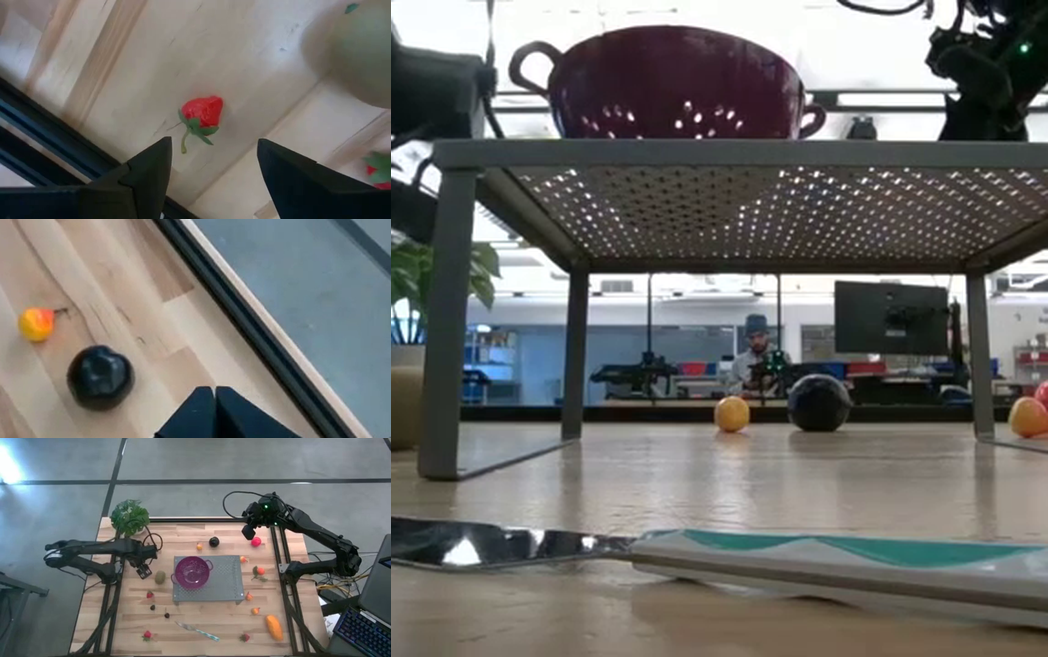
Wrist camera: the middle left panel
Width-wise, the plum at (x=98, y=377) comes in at six centimetres.
